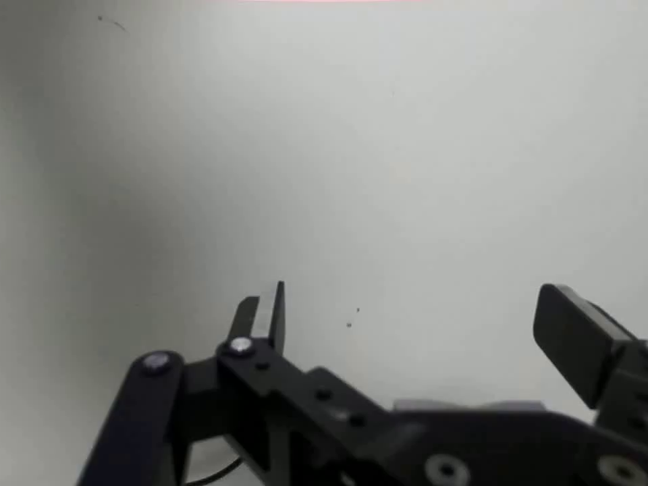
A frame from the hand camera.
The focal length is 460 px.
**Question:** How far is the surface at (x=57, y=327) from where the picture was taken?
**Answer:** 16 in.

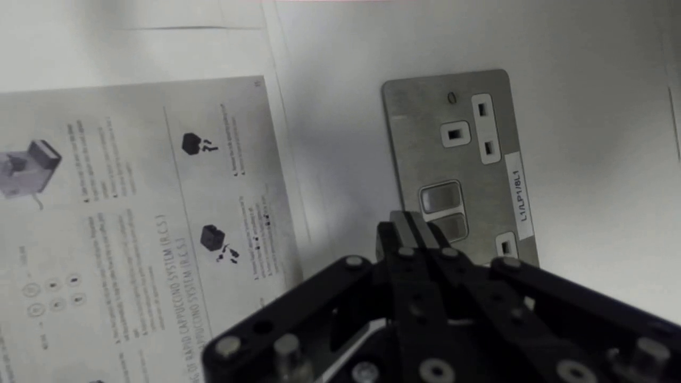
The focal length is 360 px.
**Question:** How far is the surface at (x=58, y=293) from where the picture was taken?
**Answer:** 5 in.

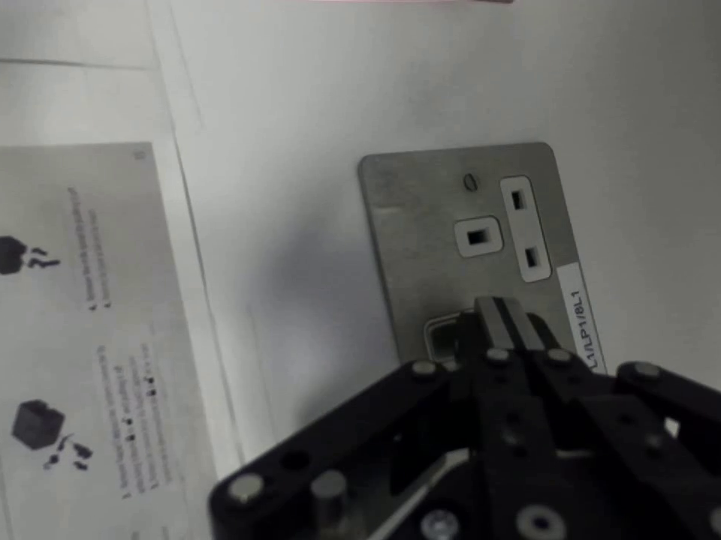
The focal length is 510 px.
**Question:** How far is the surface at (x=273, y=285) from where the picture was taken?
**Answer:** 6 in.

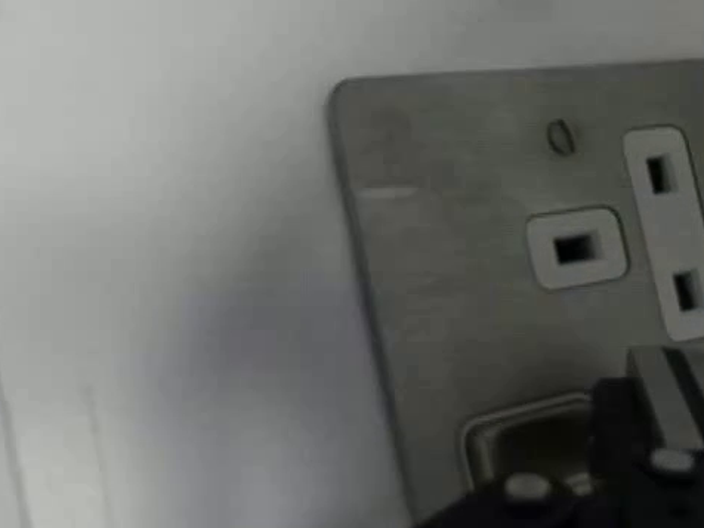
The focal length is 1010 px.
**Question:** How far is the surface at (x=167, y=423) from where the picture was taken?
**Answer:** 6 in.

